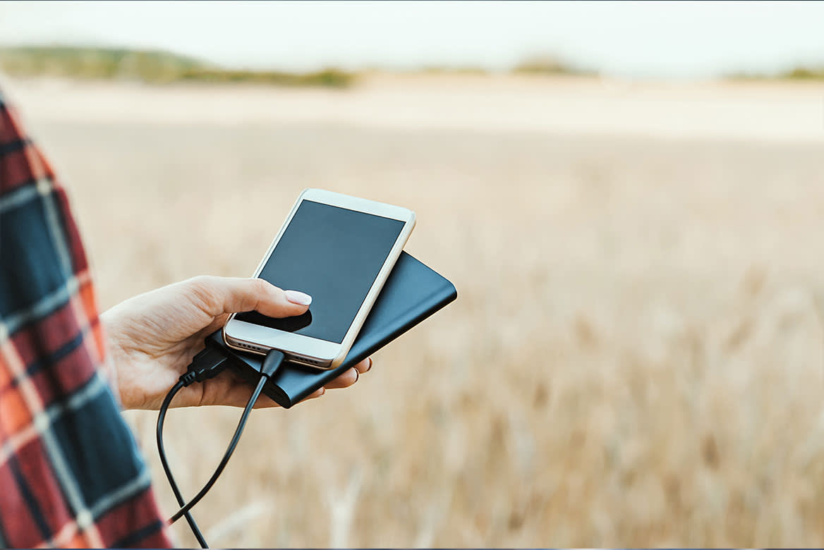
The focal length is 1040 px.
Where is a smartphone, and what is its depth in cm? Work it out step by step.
Position in the image: (325, 273)
Endpoints: (264, 353), (375, 202)
Apparent size = sqrt((375 - 264)^2 + (353 - 202)^2) = 187 px
True size: about 11.7 cm
Depth = focal length * true size / apparent size = 1040 * 11.7 / 187 = 65.1 cm
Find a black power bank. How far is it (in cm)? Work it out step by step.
Position in the image: (374, 333)
Endpoints: (253, 383), (448, 281)
Apparent size = sqrt((448 - 253)^2 + (383 - 281)^2) = 220 px
True size: about 13.5 cm
Depth = focal length * true size / apparent size = 1040 * 13.5 / 220 = 63.8 cm
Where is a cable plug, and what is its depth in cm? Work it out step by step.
Position in the image: (204, 367)
Endpoints: (180, 381), (224, 354)
Apparent size = sqrt((224 - 180)^2 + (381 - 354)^2) = 52 px
True size: about 3.2 cm
Depth = focal length * true size / apparent size = 1040 * 3.2 / 52 = 64.0 cm
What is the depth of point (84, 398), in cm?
42.0
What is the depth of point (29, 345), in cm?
41.6
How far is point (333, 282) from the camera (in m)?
0.639
